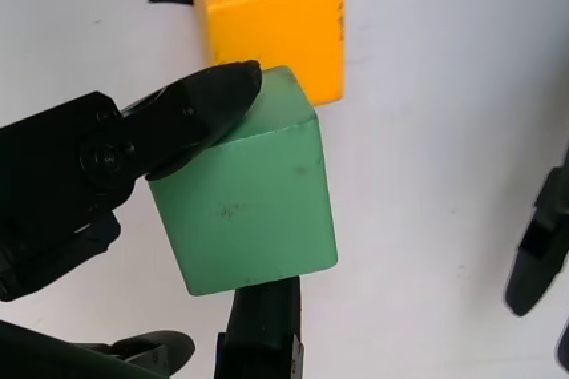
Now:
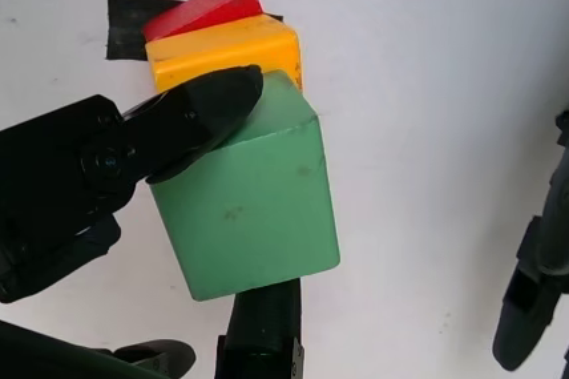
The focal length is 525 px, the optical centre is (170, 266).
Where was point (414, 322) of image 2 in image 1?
[427, 272]
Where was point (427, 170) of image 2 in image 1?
[450, 122]
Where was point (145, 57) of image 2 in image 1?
[189, 0]
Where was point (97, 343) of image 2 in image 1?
[126, 283]
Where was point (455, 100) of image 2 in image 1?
[483, 52]
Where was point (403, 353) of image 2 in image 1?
[415, 301]
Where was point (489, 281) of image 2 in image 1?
[503, 234]
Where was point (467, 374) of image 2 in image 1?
[475, 324]
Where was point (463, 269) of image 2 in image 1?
[478, 221]
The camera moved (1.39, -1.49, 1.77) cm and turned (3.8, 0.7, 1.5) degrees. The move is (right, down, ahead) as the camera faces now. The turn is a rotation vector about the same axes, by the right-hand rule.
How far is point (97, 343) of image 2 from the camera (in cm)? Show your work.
In image 1: (126, 283)
Lens distortion: small
With the camera's turn undone = (126, 283) rotated by (-3.8, -0.7, -1.5) degrees = (120, 319)
Disparity in y = 319 − 343 = -24 px
Pixels from centre = 319 − 266 = 53 px
Depth = (focal length × move down − pixels from centre × move ahead) / disparity = (525 × (-1.49) − 53 × 1.77) / (-24) = (-782.25 − 93.81) / (-24) = -876.06 / (-24) = 36.5 cm
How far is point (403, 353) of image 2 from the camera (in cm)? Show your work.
In image 1: (415, 301)
Lens distortion: small
With the camera's turn undone = (415, 301) rotated by (-3.8, -0.7, -1.5) degrees = (410, 330)
Disparity in y = 330 − 353 = -23 px
Pixels from centre = 330 − 266 = 64 px
Depth = (focal length × move down − pixels from centre × move ahead) / disparity = (525 × (-1.49) − 64 × 1.77) / (-23) = (-782.25 − 113.28) / (-23) = -895.53 / (-23) = 38.9 cm
